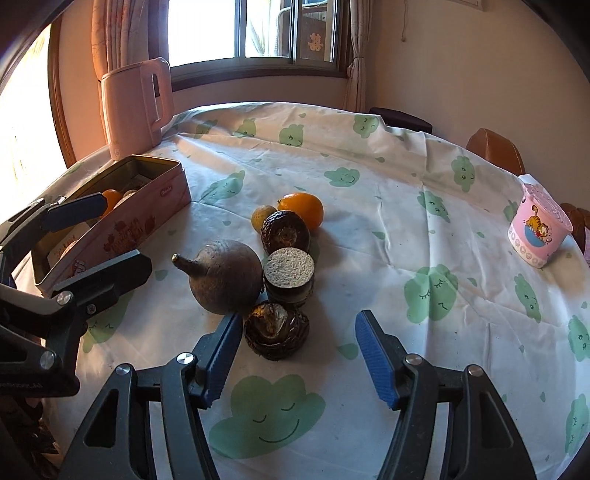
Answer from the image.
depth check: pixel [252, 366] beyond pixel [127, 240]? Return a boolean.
false
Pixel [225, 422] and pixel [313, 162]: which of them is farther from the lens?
pixel [313, 162]
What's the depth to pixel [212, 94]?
102.0 cm
